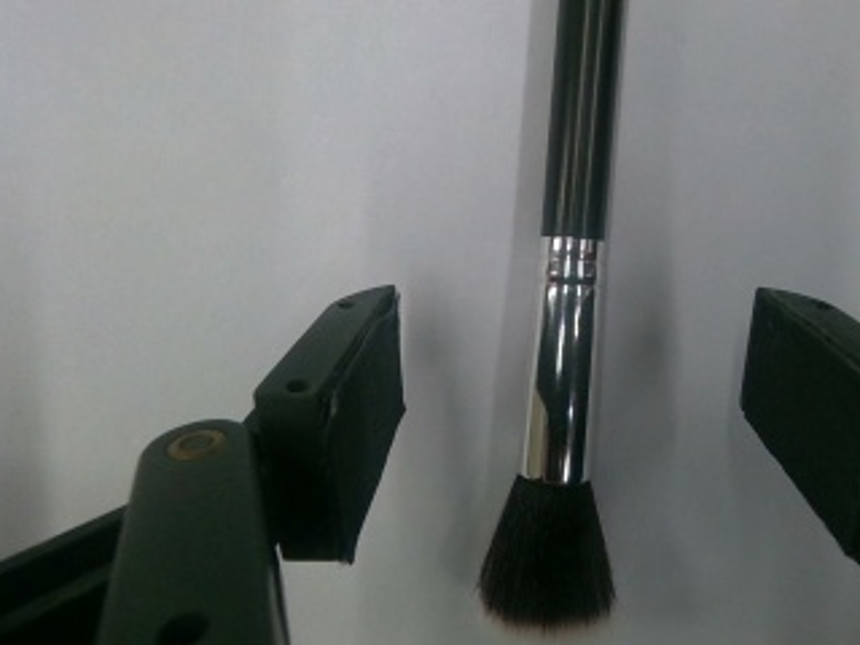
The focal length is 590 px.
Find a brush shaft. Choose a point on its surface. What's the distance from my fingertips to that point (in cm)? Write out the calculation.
Where the fingertips would meet: pixel (568, 333), depth ≈ 11.2 cm
Brush shaft: pixel (589, 33), depth ≈ 10.5 cm
Forward = object depth − fingertip depth = 10.5 − 11.2 = -0.7 cm
Right of the fingertips ≈ 0.3 cm
Down from the fingertips ≈ -5.4 cm
Total distance = √(forward² + right² + down²) = √((-0.7)² + 0.3² + (-5.4)²) = 5.5 cm
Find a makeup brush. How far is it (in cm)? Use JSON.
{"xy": [546, 571], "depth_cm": 10.7}
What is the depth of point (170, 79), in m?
0.114
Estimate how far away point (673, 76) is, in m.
0.115
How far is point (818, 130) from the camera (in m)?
0.116
